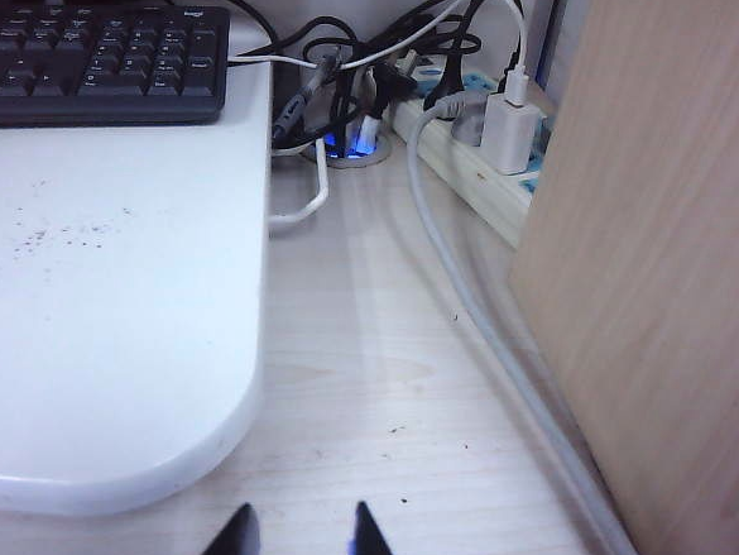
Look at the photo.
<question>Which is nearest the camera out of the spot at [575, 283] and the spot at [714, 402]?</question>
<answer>the spot at [714, 402]</answer>
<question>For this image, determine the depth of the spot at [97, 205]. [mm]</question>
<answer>278 millimetres</answer>
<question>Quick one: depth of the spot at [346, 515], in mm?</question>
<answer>224 millimetres</answer>
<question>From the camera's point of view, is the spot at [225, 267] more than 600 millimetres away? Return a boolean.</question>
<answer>false</answer>
